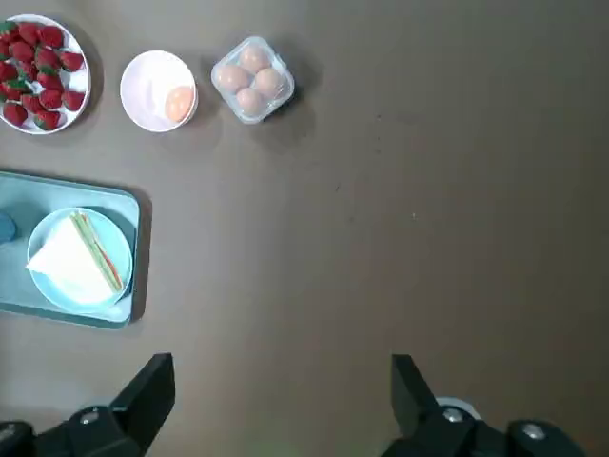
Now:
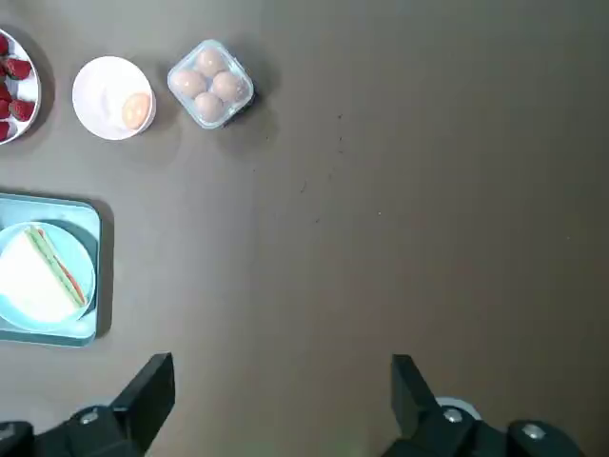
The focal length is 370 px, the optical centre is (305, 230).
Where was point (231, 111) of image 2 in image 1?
[271, 107]
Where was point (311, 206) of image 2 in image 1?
[345, 204]
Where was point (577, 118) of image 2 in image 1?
out of view
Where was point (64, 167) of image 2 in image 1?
[108, 156]
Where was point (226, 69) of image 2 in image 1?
[269, 66]
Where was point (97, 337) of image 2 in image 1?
[131, 321]
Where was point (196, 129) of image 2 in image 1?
[236, 123]
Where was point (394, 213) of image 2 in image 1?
[429, 216]
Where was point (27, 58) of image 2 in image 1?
[80, 51]
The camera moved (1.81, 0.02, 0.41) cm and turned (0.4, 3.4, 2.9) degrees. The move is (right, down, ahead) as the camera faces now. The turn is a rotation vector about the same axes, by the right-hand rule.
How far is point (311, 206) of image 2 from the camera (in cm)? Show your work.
In image 1: (345, 204)
Lens distortion: small
Corrected for the turn = (345, 204) rotated by (-0.4, -3.4, -2.9) degrees = (322, 205)
Shift in x = 322 − 311 = 11 px
Pixels from centre = 322 − 305 = 17 px
Depth = (focal length × move right − pixels from centre × move ahead) ÷ shift = (370 × 1.81 − 17 × 0.41) ÷ 11 = (669.7 − 6.97) ÷ 11 = 662.73 ÷ 11 = 60.2 cm
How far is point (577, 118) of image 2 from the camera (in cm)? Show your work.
In image 1: out of view, so can't triangulate
Depth by eye ≈ 59.1 cm
